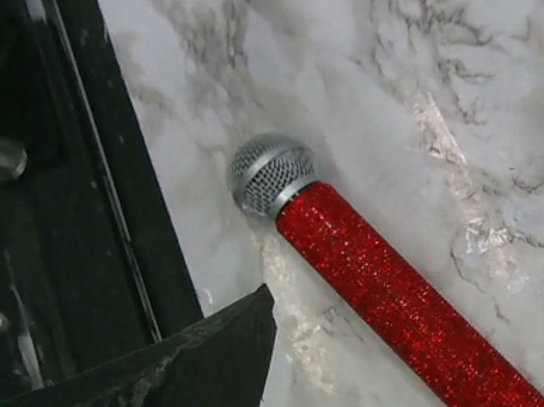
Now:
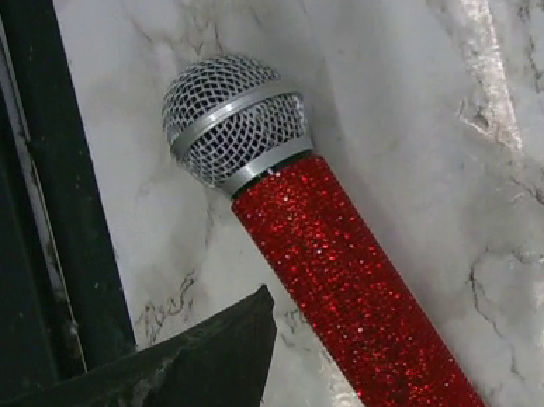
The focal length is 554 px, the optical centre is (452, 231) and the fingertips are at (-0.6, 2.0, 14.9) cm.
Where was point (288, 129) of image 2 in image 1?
[306, 167]
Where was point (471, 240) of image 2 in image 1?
[446, 229]
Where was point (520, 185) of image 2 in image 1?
[470, 185]
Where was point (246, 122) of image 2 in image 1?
[280, 163]
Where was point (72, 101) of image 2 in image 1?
[161, 205]
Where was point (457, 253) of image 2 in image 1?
[438, 240]
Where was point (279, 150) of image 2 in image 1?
[301, 180]
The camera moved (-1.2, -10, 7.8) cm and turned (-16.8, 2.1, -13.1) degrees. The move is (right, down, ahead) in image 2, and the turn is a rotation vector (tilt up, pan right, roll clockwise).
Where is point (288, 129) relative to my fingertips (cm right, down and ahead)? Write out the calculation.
In image 1: (306, 167)
Lens distortion: small
Without the rotation = (306, 167) rotated by (16.8, -2.1, 13.1) degrees = (310, -48)
Parallax in y = -48 - 129 = -177 px
Pixels from centre = -48 - 231 = -279 px
Depth = (focal length * move down - pixels from centre * move ahead) / parallax = (554 * (-10) - (-279) * 7.8) / (-177) = (-5540 - (-2176.2)) / (-177) = -3363.8 / (-177) = 19.0 cm
Right of the camera = (x - centre x) * depth / focal length = (288 - 452) * 19.0 / 554 = -5.6 cm
Down from the camera = (y - centre y) * depth / focal length = (129 - 231) * 19.0 / 554 = -3.5 cm
From the fingertips = (right, down, depth) - fingertips = (-5.6, -3.5, 19.0) - (-0.6, 2.0, 14.9) = (-5.0, -5.5, 4.1) cm
Between the fingers? no
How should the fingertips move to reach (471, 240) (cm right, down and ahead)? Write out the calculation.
In image 1: (446, 229)
Lens distortion: small
Without the rotation = (446, 229) rotated by (16.8, -2.1, 13.1) degrees = (445, 59)
Parallax in y = 59 - 240 = -181 px
Pixels from centre = 59 - 231 = -172 px
Depth = (focal length * move down - pixels from centre * move ahead) / parallax = (554 * (-10) - (-172) * 7.8) / (-181) = (-5540 - (-1341.6)) / (-181) = -4198.4 / (-181) = 23.2 cm
Right of the camera = (x - centre x) * depth / focal length = (471 - 452) * 23.2 / 554 = 0.8 cm
Down from the camera = (y - centre y) * depth / focal length = (240 - 231) * 23.2 / 554 = 0.4 cm
From the fingertips = (right, down, depth) - fingertips = (0.8, 0.4, 23.2) - (-0.6, 2.0, 14.9) = (1.4, -1.6, 8.3) cm
Between the fingers? no
